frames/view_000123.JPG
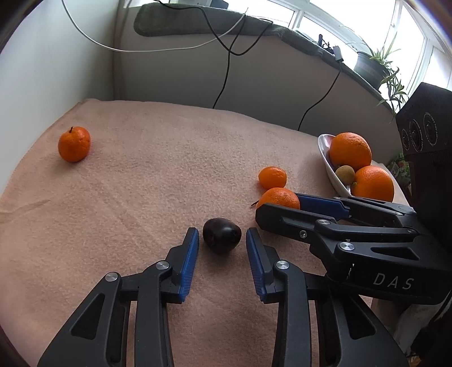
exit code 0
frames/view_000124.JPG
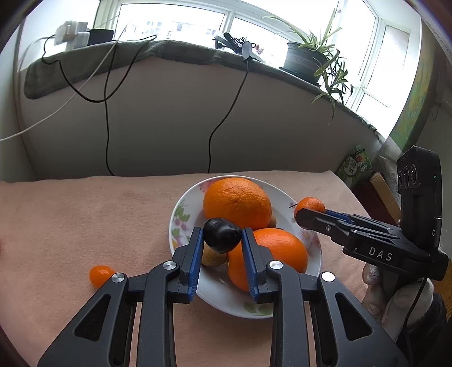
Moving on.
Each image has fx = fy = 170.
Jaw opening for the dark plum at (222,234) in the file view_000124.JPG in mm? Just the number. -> 27
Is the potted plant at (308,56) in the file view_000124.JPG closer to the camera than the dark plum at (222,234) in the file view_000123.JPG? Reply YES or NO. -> NO
